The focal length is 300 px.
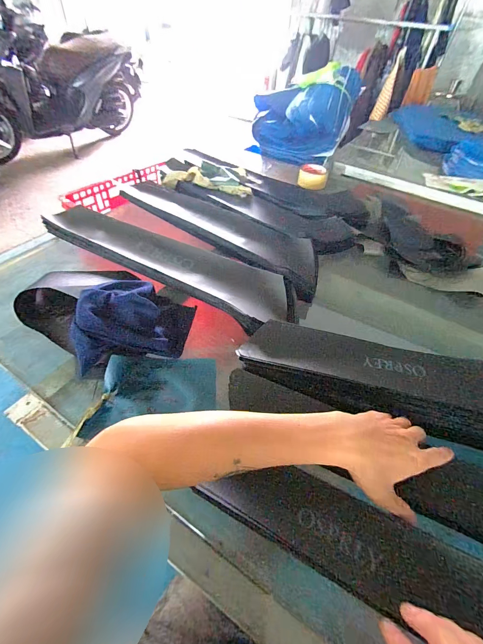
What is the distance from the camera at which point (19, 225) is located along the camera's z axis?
1938mm

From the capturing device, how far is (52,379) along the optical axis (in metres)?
0.477

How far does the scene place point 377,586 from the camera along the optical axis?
325 mm

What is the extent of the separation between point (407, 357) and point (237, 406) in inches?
10.28

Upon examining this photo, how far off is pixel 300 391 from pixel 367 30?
2.433 meters

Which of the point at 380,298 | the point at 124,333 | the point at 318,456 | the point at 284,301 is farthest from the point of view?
the point at 380,298

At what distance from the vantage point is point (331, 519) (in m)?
0.359

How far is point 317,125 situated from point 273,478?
1.146 m

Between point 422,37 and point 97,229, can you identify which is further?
point 422,37

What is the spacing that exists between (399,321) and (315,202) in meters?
0.412

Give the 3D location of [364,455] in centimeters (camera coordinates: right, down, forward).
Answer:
(12.9, 14.1, 31.8)

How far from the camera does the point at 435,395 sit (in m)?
0.430

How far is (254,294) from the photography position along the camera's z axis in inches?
22.52

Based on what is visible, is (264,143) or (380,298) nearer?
(380,298)

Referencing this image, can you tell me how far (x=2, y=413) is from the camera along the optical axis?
17.25 inches

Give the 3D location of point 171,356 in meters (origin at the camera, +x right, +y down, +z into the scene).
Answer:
(-0.117, 0.058, 0.503)

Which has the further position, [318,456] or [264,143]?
[264,143]

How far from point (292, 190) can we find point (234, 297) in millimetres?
474

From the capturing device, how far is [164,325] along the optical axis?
520mm

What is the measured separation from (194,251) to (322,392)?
39.3 cm

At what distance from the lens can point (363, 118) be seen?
1.964 metres

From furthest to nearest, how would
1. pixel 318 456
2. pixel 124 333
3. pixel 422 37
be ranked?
pixel 422 37 > pixel 124 333 > pixel 318 456

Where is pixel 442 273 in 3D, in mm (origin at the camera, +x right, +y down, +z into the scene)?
(457, -112, 687)
